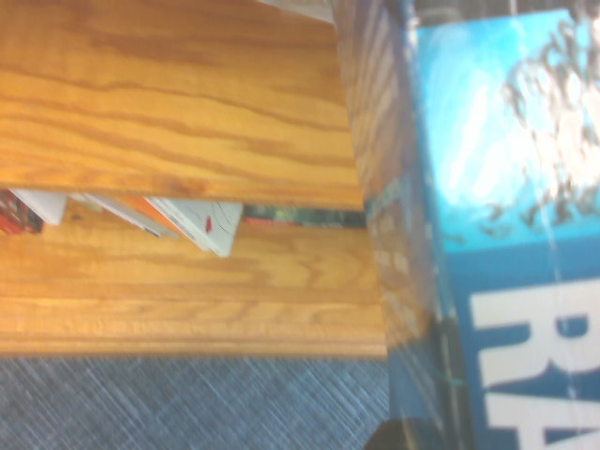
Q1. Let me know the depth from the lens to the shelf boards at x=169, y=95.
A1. Roughly 0.585 m

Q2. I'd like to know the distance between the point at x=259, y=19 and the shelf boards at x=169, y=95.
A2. Roughly 0.146 m

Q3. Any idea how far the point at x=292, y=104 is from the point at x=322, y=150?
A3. Roughly 0.061 m

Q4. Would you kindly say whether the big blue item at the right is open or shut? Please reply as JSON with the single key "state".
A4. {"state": "shut"}

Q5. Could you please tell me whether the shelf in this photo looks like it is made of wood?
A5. Yes, the shelf has a visible wood grain.

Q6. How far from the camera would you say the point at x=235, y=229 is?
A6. Roughly 0.958 m

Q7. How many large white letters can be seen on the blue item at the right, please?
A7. There are two large white letters in view.

